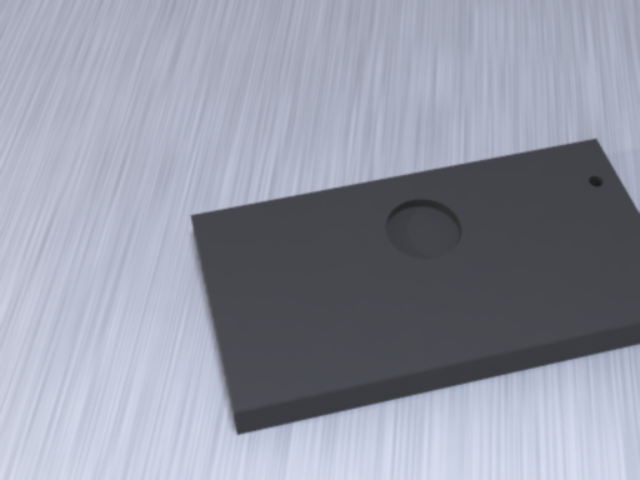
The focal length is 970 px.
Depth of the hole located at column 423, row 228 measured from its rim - 0.4 cm
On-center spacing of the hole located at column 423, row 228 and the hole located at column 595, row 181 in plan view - 6.8 cm
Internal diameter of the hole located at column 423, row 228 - 2.7 cm
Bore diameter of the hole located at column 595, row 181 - 0.5 cm
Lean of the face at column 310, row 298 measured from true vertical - 90 deg
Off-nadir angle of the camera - 37 deg
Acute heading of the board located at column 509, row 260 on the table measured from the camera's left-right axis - 14 deg
